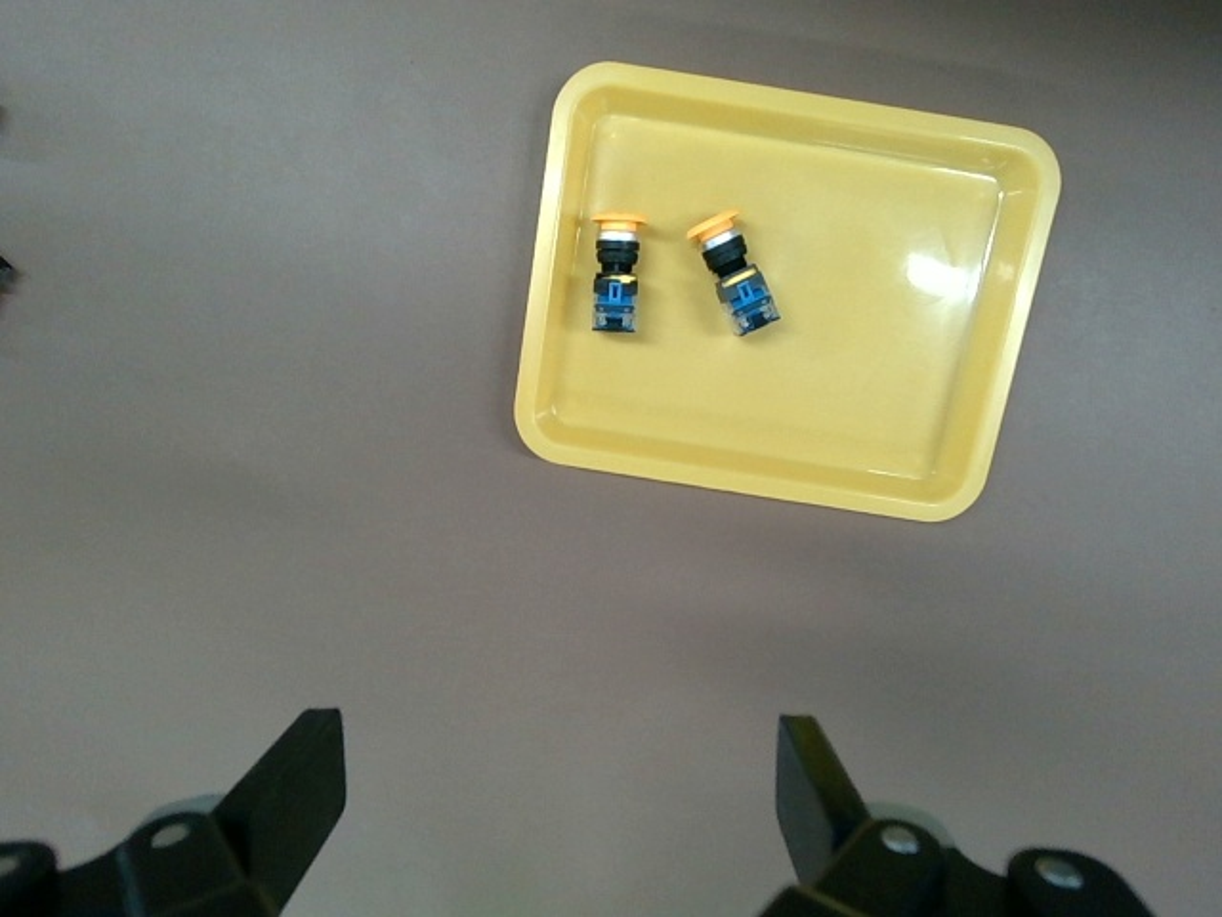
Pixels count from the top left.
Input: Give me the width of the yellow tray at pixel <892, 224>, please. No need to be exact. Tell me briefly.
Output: 33 centimeters wide.
